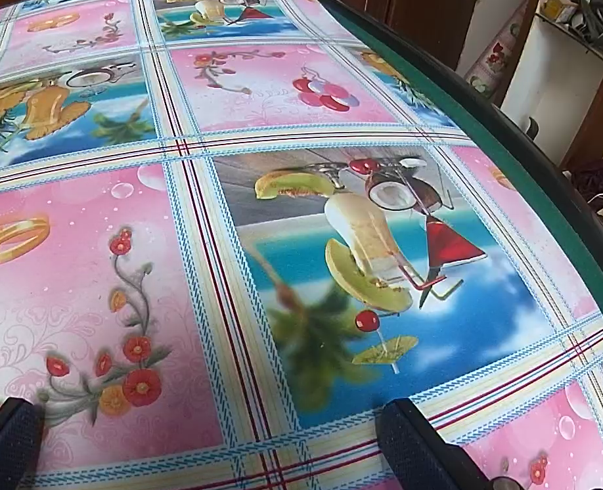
<question>How much distance separates the camera from the glossy patterned tablecloth at (96, 301)? Answer in inches. No need to be exact. Answer in JSON.</question>
<answer>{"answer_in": 5}</answer>
<question>how far is it the glossy patterned tablecloth at (96, 301) to the spot at pixel (138, 249)
Answer in inches. No need to be exact. Answer in JSON.</question>
<answer>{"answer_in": 1}</answer>
<question>How far would I have to move to get from the spot at pixel (138, 391) to the spot at pixel (177, 94) in a straight line? Answer in inches. No need to be exact. Answer in JSON.</question>
<answer>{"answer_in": 7}</answer>
